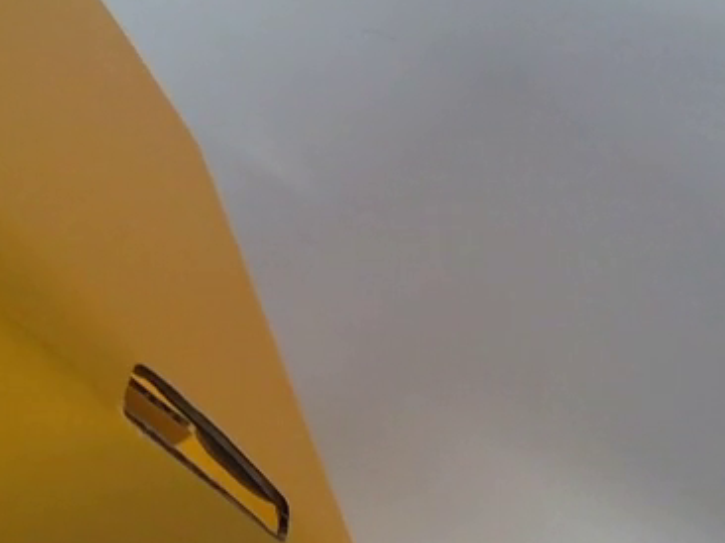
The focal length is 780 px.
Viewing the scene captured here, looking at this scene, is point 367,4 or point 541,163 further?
point 367,4

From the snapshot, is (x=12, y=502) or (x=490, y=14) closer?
(x=12, y=502)

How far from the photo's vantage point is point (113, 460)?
78 millimetres

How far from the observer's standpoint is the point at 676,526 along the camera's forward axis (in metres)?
0.21

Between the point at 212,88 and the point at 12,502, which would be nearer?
the point at 12,502

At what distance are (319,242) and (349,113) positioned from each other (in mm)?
64

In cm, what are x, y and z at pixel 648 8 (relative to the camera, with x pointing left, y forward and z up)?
(-10.6, 30.4, 9.7)

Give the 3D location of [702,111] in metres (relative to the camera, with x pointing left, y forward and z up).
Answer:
(-0.114, 0.274, 0.053)

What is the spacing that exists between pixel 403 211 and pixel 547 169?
0.05m

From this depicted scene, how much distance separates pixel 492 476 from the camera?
0.779 ft

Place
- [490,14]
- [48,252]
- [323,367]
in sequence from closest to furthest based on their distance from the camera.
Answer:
[48,252] → [323,367] → [490,14]

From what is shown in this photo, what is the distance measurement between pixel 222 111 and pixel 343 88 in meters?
0.06

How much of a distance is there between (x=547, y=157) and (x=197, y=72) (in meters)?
0.19

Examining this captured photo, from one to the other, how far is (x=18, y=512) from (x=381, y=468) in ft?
0.60

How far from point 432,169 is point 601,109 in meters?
0.06

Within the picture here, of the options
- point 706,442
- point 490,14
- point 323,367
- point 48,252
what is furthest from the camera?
point 490,14

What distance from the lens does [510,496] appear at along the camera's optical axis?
0.23m

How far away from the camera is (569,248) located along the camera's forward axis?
267 millimetres

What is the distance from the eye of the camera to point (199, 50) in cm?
40.3

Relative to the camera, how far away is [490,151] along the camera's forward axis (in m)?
0.30

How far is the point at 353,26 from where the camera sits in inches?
14.34

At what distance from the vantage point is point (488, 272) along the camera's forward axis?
274 mm

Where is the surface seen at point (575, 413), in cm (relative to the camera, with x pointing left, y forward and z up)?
(-6.4, 23.8, -4.3)
